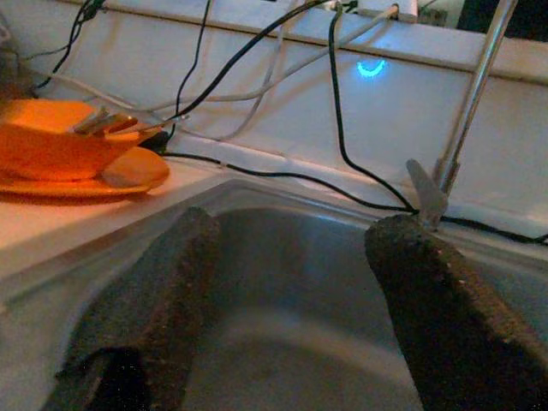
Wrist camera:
the orange plate at (128,175) distance to camera (centimeters): 37.1
the spot at (309,223) distance to camera (centimeters): 41.8
the spot at (201,218) distance to camera (centimeters): 9.4
